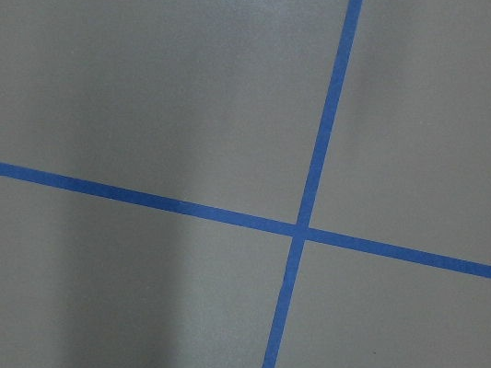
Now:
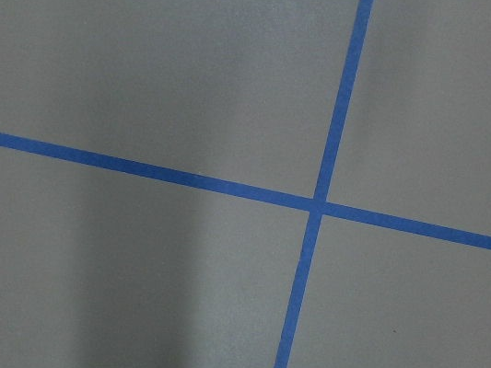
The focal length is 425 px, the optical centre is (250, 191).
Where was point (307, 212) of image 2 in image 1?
[290, 238]
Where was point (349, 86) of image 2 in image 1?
[331, 116]
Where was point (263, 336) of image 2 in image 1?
[247, 358]
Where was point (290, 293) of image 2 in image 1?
[273, 317]
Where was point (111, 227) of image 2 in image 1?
[97, 252]
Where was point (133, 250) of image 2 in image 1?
[118, 275]
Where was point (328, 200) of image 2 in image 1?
[310, 225]
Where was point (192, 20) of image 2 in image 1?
[177, 49]
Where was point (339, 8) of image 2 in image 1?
[322, 40]
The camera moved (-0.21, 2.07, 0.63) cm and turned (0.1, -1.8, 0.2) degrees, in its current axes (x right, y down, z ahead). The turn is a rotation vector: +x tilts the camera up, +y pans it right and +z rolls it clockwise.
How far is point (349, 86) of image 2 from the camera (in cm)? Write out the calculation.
Match in image 1: (331, 116)
Lens distortion: small
Corrected for the turn = (331, 116) rotated by (-0.1, 1.8, -0.2) degrees = (345, 116)
Disparity in y = 116 - 86 = 30 px
Pixels from centre = 116 - 191 = -75 px
Depth = (focal length * move down - pixels from centre * move ahead) / disparity = (425 * 2.07 - (-75) * 0.63) / 30 = (879.75 - (-47.25)) / 30 = 927 / 30 = 30.9 cm
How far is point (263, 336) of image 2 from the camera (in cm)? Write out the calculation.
Match in image 1: (247, 358)
Lens distortion: small
Corrected for the turn = (247, 358) rotated by (-0.1, 1.8, -0.2) degrees = (261, 359)
Disparity in y = 359 - 336 = 23 px
Pixels from centre = 359 - 191 = 168 px
Depth = (focal length * move down - pixels from centre * move ahead) / disparity = (425 * 2.07 - 168 * 0.63) / 23 = (879.75 - 105.84) / 23 = 773.91 / 23 = 33.6 cm
